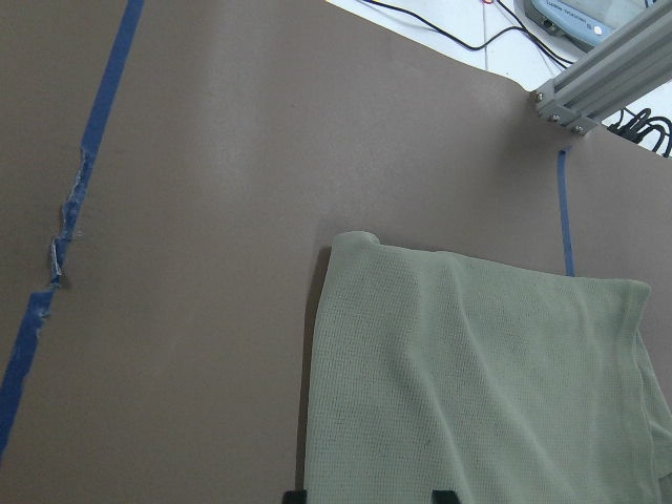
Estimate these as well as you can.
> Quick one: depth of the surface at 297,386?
29.9 centimeters
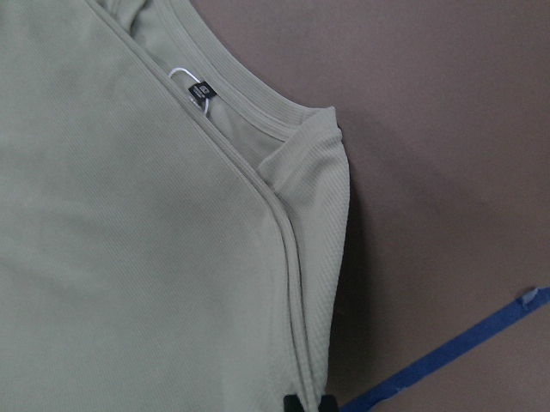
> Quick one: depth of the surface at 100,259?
30.0 centimeters
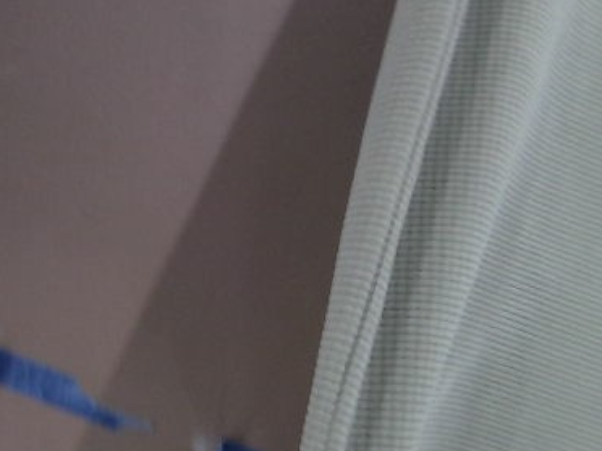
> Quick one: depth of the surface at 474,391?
22.6 centimeters
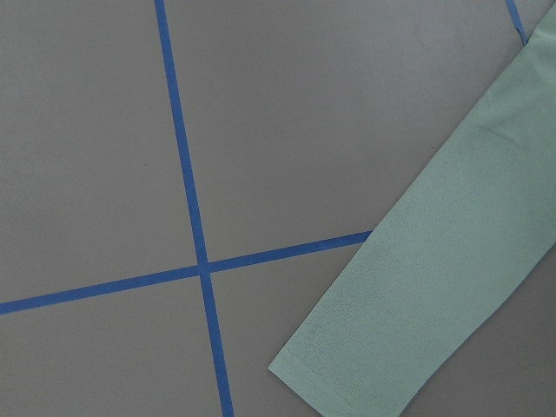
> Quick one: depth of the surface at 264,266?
39.3 centimeters
